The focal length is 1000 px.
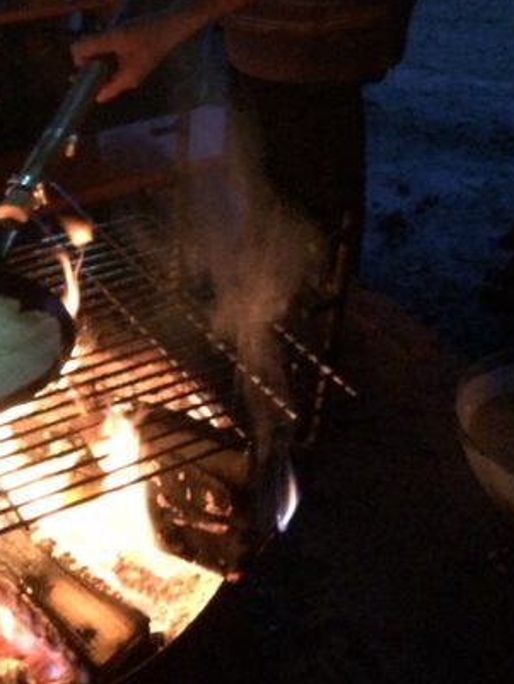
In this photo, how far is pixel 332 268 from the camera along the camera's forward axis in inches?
81.4

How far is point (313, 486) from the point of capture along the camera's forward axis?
213cm

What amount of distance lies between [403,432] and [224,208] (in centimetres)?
216

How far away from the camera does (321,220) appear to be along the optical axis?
2909 millimetres

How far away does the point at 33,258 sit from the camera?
229cm

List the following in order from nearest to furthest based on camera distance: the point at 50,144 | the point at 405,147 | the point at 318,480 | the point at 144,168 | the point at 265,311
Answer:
the point at 50,144
the point at 318,480
the point at 265,311
the point at 144,168
the point at 405,147

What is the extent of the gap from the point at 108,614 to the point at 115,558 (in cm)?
25

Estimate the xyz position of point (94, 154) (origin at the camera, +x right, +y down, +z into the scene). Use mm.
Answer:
(-673, -780, 4058)

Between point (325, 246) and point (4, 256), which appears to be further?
point (325, 246)

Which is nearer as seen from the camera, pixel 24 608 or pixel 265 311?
pixel 24 608

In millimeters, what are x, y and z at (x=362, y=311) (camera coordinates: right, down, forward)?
(274, -82, 2620)

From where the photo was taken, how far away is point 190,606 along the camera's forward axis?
188cm

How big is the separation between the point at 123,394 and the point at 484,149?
144 inches

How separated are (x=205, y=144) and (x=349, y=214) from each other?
2383mm

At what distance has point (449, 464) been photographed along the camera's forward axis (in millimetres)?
2201

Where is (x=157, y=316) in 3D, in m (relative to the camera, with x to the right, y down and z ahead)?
(-0.24, -0.06, 2.44)

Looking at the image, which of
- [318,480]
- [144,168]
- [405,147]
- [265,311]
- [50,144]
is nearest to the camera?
[50,144]

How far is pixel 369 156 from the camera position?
5.12 meters

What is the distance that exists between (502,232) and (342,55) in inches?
83.4

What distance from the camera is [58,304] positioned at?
1.92m

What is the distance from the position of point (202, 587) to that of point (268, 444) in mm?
302

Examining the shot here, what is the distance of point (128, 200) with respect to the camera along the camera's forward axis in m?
4.32

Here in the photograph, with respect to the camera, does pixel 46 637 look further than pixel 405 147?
No
